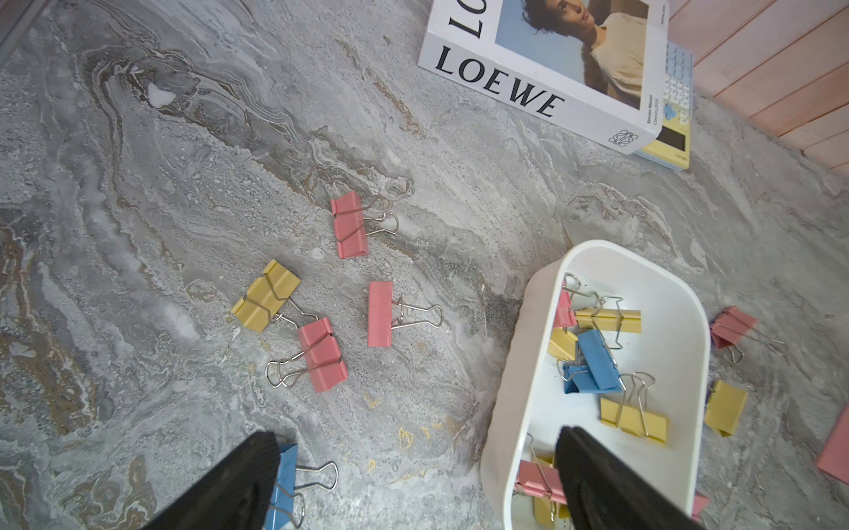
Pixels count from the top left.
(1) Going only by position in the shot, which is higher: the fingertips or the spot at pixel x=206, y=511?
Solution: the fingertips
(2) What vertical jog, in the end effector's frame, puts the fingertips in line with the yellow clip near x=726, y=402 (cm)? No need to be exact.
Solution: 18 down
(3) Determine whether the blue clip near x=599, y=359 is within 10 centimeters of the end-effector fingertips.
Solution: no
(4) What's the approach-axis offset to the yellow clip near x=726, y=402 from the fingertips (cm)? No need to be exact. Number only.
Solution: 16
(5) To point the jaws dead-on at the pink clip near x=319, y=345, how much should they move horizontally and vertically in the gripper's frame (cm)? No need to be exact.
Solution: 8 left; 7 down
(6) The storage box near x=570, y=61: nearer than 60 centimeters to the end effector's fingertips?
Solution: yes
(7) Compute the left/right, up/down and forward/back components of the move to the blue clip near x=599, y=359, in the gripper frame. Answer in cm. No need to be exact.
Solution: 17 right; 11 down; 15 forward
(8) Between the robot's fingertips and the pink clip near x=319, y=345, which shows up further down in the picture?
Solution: the robot's fingertips
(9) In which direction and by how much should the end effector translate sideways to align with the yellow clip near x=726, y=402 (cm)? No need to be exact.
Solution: 34 right
